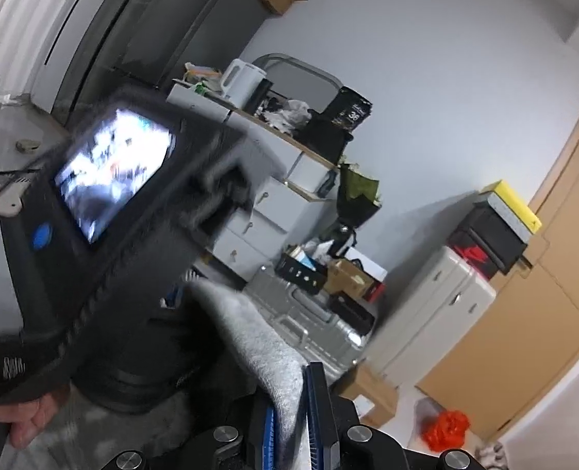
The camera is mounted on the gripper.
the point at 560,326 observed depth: 1.24 m
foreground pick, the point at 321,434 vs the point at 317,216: the point at 321,434
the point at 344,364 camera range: 1.01 m
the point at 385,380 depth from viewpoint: 1.18 m
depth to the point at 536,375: 1.29 m
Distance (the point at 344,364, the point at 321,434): 1.03 m
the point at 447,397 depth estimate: 1.51 m
